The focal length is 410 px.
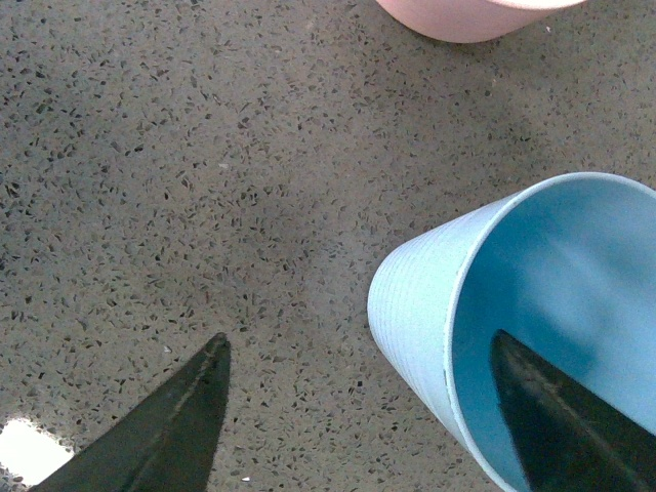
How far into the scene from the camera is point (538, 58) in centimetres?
19.1

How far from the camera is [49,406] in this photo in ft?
0.445

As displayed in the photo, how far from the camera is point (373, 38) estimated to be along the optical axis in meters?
0.171

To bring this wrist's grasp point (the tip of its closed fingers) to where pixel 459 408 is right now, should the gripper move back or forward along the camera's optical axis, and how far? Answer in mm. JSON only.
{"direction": "back", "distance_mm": 18}

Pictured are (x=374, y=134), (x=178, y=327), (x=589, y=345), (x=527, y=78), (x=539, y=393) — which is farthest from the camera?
(x=527, y=78)

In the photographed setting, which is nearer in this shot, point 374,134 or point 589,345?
point 589,345

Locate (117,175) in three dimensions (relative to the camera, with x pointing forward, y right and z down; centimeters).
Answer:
(14.4, -7.5, -2.7)

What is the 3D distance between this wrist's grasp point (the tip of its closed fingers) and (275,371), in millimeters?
65

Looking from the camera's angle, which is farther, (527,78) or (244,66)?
(527,78)

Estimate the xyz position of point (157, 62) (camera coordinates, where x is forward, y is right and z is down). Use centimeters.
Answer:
(14.9, -6.3, -7.0)

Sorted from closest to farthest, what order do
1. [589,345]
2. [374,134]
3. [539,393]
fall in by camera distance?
1. [539,393]
2. [589,345]
3. [374,134]

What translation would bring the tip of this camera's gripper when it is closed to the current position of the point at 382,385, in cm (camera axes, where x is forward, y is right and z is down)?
(6.4, 1.4, 3.2)

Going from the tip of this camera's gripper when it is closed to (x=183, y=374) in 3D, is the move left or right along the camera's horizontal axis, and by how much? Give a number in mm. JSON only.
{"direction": "left", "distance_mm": 37}

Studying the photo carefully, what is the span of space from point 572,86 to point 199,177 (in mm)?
179

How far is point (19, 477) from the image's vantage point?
0.435ft

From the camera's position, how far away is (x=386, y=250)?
167mm

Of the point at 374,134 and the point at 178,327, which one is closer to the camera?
the point at 178,327

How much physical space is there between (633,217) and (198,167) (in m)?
0.137

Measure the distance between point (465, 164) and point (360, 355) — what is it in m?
0.094

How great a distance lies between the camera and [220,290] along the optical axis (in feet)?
0.496

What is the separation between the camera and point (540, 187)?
88mm

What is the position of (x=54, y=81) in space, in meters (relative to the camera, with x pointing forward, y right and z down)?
(0.141, -0.095, -0.059)

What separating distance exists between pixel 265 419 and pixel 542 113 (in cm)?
18.2

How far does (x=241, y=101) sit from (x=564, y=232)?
12.1 centimetres

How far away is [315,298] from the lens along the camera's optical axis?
0.523ft

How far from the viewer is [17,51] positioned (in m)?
0.139

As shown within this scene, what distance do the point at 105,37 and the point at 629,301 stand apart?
0.630 ft
